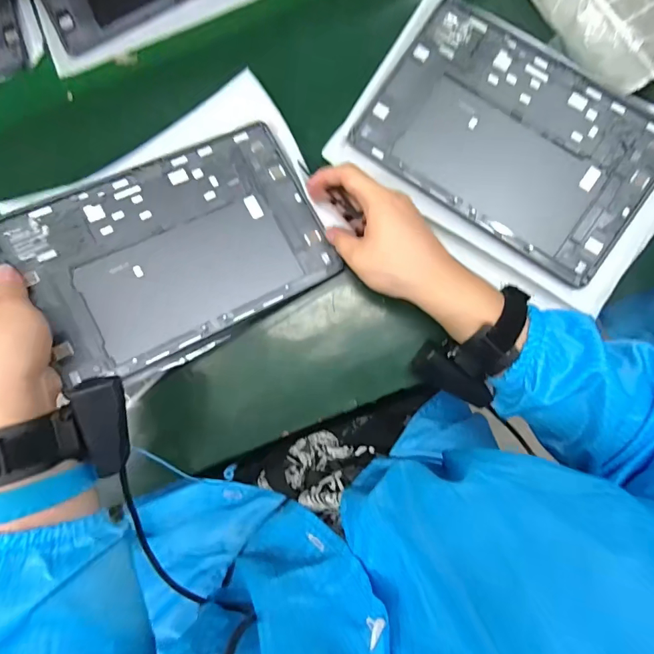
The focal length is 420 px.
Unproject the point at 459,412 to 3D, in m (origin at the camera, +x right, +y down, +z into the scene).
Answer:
(0.165, 0.106, 0.526)

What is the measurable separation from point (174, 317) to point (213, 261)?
2.43 inches

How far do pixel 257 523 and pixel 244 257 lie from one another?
0.27 m

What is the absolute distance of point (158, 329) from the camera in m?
0.37

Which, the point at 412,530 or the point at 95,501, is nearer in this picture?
the point at 412,530

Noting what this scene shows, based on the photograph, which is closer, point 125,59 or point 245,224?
point 245,224

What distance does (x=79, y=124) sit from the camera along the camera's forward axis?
17.72 inches

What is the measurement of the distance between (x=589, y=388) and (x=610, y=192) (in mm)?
195

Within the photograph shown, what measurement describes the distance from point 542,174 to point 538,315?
14.5 cm

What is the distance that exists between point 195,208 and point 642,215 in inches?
15.91

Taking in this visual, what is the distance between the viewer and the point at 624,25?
14.01 inches

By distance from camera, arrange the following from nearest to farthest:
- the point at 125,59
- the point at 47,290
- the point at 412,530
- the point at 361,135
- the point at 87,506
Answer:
the point at 412,530
the point at 87,506
the point at 47,290
the point at 361,135
the point at 125,59

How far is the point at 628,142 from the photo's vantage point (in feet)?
1.23

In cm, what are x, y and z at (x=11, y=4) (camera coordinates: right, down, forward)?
(-33.4, -34.1, 45.2)

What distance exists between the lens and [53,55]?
1.441 ft

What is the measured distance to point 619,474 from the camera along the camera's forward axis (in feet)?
0.99

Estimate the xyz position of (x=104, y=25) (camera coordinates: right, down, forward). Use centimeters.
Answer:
(-23.1, -31.3, 44.2)

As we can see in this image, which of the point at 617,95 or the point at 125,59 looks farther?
the point at 125,59

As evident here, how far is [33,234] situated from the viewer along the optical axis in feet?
1.19

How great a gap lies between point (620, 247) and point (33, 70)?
602mm

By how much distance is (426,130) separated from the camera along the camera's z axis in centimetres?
39.7

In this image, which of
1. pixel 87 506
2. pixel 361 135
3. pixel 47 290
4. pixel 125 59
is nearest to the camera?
pixel 87 506

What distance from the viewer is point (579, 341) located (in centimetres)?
31.0
